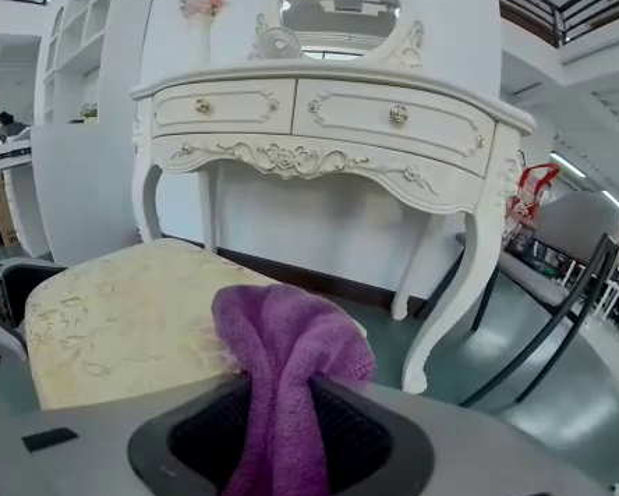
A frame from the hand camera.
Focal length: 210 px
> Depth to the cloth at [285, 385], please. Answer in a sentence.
The camera sees the cloth at [285, 385] at a depth of 3.7 in.
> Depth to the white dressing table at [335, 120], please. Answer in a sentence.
The camera sees the white dressing table at [335, 120] at a depth of 15.2 in.
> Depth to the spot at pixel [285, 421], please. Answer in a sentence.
The camera sees the spot at pixel [285, 421] at a depth of 3.4 in.
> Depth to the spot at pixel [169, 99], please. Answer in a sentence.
The camera sees the spot at pixel [169, 99] at a depth of 15.6 in.
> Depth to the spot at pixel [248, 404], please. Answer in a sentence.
The camera sees the spot at pixel [248, 404] at a depth of 3.4 in.
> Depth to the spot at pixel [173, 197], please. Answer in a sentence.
The camera sees the spot at pixel [173, 197] at a depth of 39.2 in.
